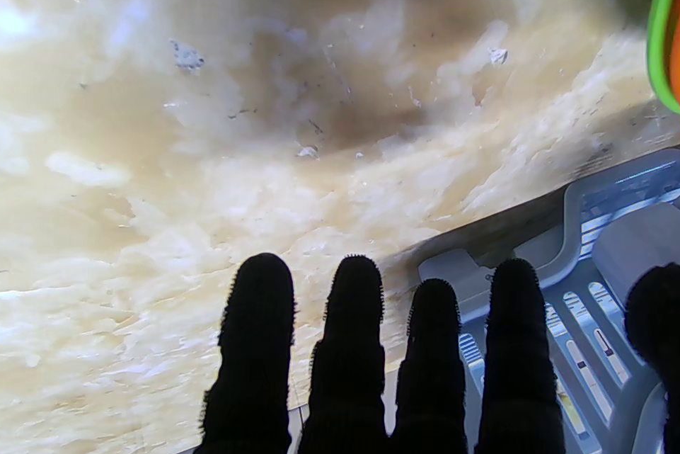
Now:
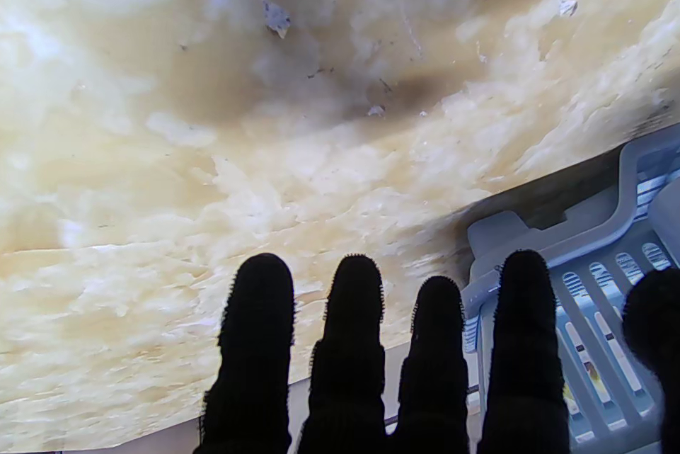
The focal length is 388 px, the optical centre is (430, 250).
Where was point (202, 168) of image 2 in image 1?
[116, 210]
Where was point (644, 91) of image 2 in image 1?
[582, 135]
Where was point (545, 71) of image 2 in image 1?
[482, 115]
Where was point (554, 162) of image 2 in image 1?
[501, 201]
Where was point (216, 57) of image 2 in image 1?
[123, 97]
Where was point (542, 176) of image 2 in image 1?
[490, 214]
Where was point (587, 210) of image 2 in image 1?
[536, 248]
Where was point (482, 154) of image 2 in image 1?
[426, 194]
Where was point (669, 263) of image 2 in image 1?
[614, 302]
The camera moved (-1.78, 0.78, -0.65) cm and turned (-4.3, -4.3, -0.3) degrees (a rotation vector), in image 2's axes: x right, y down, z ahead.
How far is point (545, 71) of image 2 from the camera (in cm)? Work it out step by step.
Match in image 1: (482, 115)
Lens distortion: small
Without the rotation = (482, 115) rotated by (4.3, 4.3, 0.3) degrees = (515, 80)
Disparity in x = 515 − 545 = -30 px
Pixels from centre = 515 − 430 = 85 px
Depth = (focal length × move right − pixels from centre × move ahead) / disparity = (388 × (-1.78) − 85 × (-0.65)) / (-30) = (-690.64 − (-55.25)) / (-30) = -635.39 / (-30) = 21.2 cm
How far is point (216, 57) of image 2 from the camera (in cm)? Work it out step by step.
Match in image 1: (123, 97)
Lens distortion: small
Without the rotation = (123, 97) rotated by (4.3, 4.3, 0.3) degrees = (160, 70)
Disparity in x = 160 − 216 = -56 px
Pixels from centre = 160 − 430 = -270 px
Depth = (focal length × move right − pixels from centre × move ahead) / disparity = (388 × (-1.78) − (-270) × (-0.65)) / (-56) = (-690.64 − 175.5) / (-56) = -866.14 / (-56) = 15.5 cm
